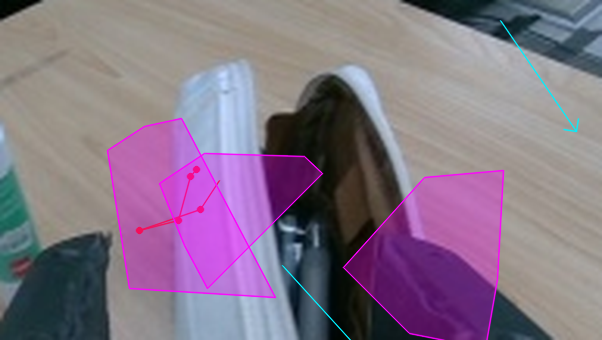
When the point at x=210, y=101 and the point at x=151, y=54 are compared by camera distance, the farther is the point at x=151, y=54.
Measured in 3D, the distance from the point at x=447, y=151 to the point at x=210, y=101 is 19 cm.
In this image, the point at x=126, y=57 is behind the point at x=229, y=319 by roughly 29 cm.
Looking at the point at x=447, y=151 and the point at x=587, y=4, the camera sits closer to the point at x=447, y=151.
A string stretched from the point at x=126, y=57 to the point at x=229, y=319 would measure 32 cm.
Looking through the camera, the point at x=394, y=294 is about 9 cm away.
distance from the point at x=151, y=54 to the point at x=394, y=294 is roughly 39 cm
